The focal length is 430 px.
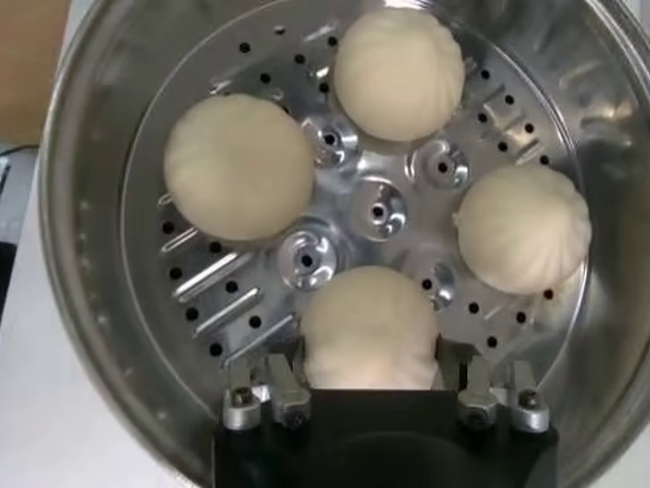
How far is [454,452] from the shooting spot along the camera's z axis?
12.7cm

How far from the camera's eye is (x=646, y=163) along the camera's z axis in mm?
206

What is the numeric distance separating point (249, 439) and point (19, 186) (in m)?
0.927

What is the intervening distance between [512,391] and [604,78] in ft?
0.586

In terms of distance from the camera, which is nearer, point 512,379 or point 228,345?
point 512,379

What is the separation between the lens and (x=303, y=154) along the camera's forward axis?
219 millimetres

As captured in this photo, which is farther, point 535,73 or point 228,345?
point 535,73

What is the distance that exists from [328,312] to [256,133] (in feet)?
0.319

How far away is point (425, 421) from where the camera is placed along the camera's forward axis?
0.146 meters

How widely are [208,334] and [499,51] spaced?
0.819ft

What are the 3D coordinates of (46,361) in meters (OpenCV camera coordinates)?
(-0.222, 0.094, 0.358)

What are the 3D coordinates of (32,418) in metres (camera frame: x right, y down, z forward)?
(-0.229, 0.136, 0.350)

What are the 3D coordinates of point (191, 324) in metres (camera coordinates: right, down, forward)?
(-0.070, 0.042, 0.233)

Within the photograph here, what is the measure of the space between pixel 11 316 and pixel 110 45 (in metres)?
0.278

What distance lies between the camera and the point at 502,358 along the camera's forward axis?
248 mm

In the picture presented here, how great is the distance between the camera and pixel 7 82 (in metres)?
1.111

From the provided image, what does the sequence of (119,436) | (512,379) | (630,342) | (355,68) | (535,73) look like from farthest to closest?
(119,436)
(535,73)
(355,68)
(630,342)
(512,379)

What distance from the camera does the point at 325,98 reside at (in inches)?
10.24

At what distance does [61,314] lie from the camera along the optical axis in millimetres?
160

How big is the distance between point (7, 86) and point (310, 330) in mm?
1250

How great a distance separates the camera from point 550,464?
12.9 cm

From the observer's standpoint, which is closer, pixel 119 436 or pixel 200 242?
pixel 200 242

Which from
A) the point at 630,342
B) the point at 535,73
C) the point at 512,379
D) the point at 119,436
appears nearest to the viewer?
the point at 512,379
